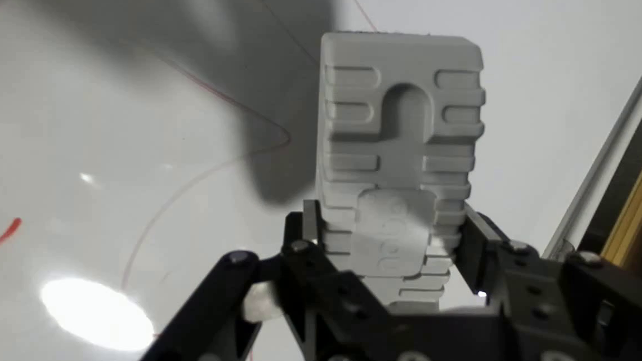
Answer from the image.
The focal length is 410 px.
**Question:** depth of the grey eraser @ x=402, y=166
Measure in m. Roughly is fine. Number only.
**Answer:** 0.14

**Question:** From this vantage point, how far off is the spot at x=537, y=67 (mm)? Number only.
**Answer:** 370

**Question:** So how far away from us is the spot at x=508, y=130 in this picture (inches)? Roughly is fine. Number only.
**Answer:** 15

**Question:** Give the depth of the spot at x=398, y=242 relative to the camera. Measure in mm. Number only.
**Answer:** 154

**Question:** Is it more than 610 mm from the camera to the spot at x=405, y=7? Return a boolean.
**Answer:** false

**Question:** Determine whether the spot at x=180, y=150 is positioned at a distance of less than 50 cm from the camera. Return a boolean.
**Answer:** true

